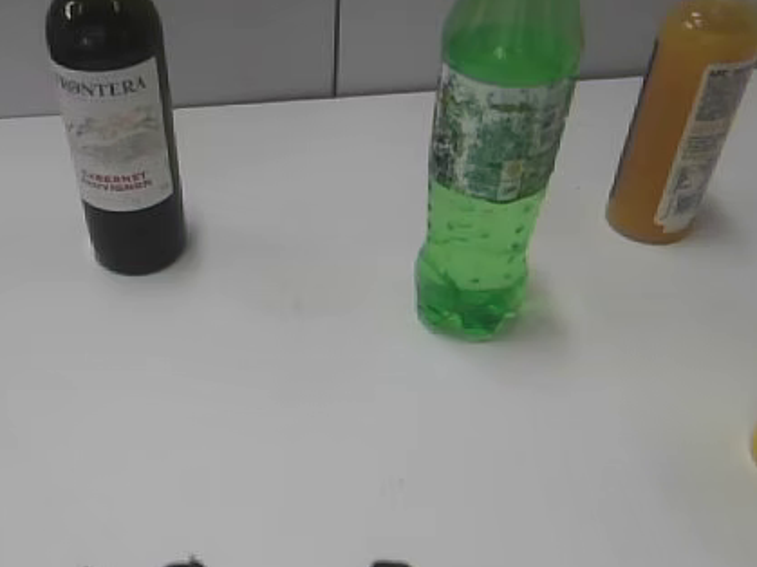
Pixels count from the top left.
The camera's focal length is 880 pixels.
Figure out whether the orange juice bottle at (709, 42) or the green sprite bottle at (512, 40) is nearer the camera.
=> The green sprite bottle is nearer.
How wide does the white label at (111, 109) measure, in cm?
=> I'd estimate 5.5 centimeters.
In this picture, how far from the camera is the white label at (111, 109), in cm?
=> It's roughly 47.5 centimeters from the lens.
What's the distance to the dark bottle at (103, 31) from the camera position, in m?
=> I'd estimate 0.452 meters.
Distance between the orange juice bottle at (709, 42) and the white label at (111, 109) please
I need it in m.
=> Somewhere around 0.317 meters.
